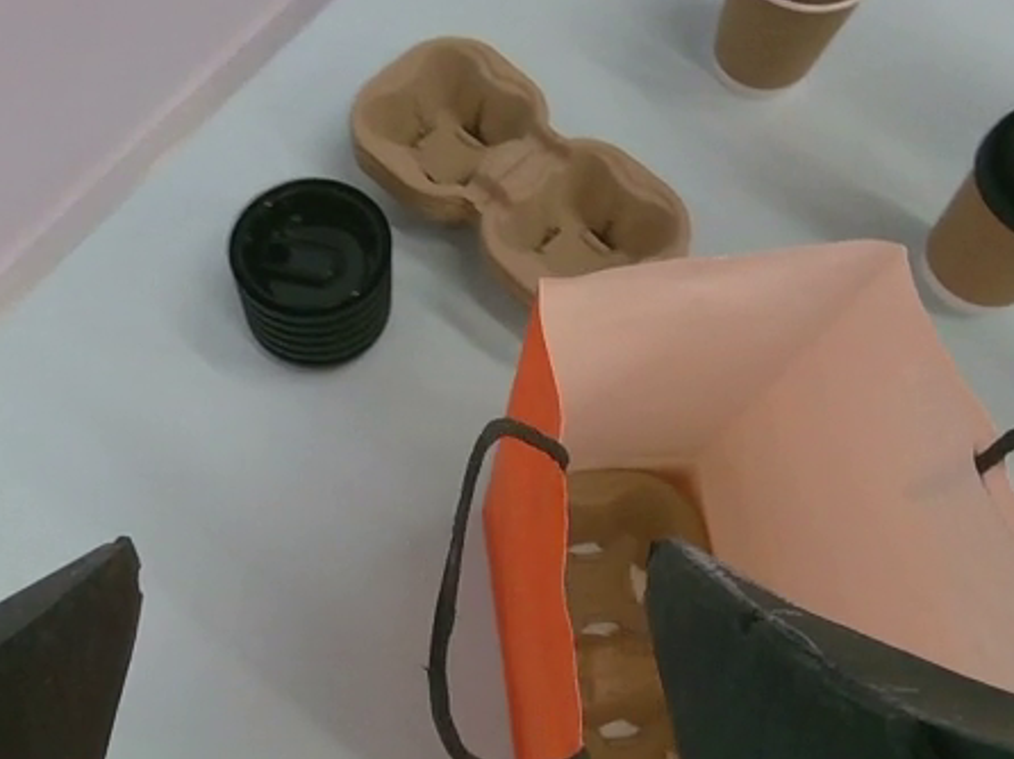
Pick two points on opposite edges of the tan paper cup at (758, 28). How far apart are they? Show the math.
True span ≈ 6.6 cm
Opposite edges: (722, 18), (825, 49)
Apparent span = √((825 − 722)² + (49 − 18)²) = 108 px
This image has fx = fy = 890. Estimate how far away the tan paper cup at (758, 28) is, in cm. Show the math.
Distance from the camera = focal length × true span / apparent span = 890 × 6.6 / 108 = 54.4 cm
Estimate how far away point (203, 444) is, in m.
0.53
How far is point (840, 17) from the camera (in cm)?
52.1
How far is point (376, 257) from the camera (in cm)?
48.9
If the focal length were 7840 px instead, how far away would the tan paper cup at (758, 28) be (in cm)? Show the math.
Distance from the camera = focal length × true span / apparent span = 7840 × 6.6 / 108 = 479.1 cm
